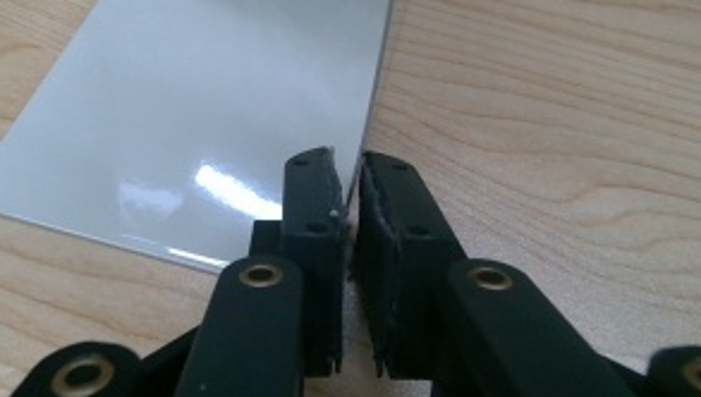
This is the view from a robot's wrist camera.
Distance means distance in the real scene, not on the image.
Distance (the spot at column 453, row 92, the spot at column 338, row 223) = 7 centimetres.
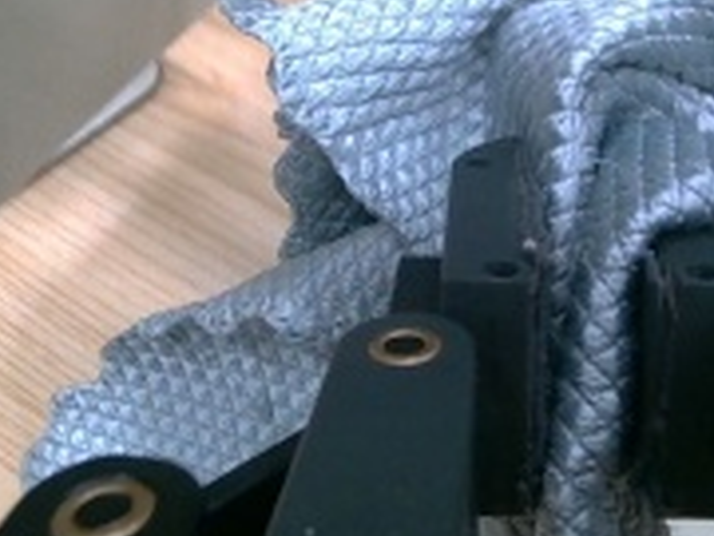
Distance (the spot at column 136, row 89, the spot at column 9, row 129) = 6 centimetres.
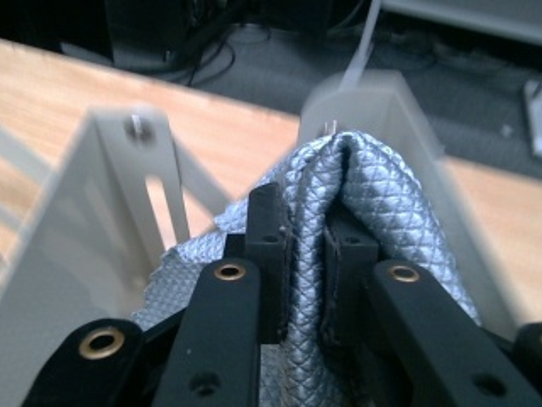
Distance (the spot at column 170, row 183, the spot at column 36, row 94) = 31 centimetres.
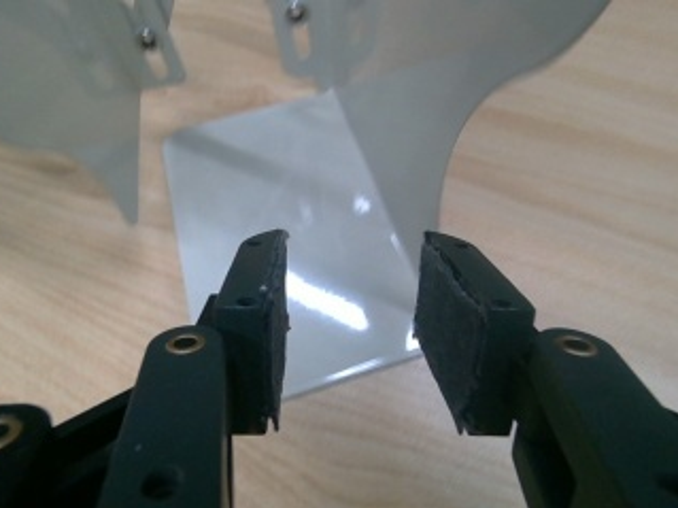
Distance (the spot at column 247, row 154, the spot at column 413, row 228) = 8 centimetres.
